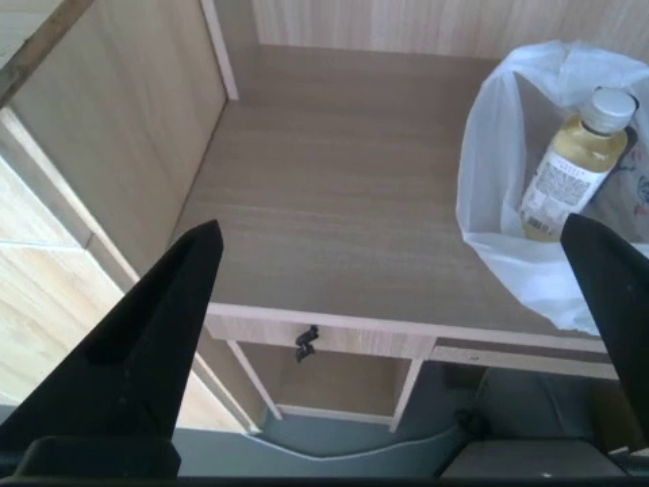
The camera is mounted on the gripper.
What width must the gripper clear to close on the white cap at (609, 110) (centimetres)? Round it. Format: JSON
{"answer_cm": 4}
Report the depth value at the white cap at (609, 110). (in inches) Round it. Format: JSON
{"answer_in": 15}
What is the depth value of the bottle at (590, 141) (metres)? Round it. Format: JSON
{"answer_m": 0.39}
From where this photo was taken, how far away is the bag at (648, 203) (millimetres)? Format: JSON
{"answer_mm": 461}
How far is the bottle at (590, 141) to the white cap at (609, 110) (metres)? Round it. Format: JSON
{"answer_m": 0.03}
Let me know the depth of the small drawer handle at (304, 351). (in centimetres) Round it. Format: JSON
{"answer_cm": 51}
